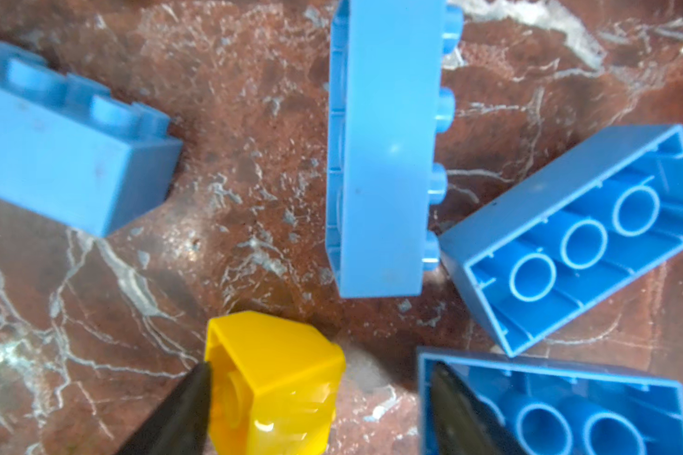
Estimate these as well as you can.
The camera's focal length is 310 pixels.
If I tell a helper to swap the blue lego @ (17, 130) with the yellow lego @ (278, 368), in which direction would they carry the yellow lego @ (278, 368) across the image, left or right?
Left

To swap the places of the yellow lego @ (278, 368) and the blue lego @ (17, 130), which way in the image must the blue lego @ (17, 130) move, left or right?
Right

